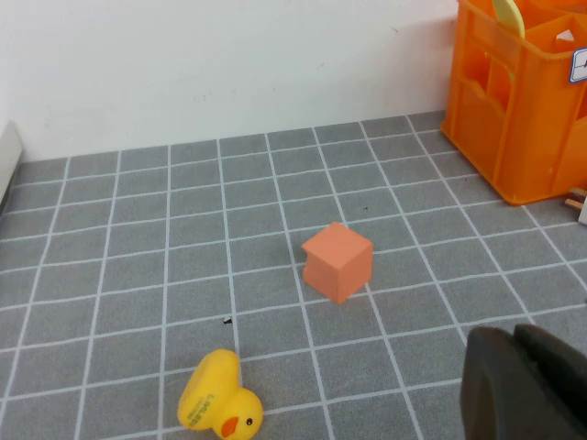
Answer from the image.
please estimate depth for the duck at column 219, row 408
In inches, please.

12.0 in.

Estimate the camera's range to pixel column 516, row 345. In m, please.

0.100 m.

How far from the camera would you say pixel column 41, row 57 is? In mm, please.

502 mm.

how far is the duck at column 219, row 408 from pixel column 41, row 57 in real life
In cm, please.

37.0 cm.

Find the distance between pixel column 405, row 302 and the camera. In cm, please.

39.4 cm.

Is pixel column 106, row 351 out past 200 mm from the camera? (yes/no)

Yes.

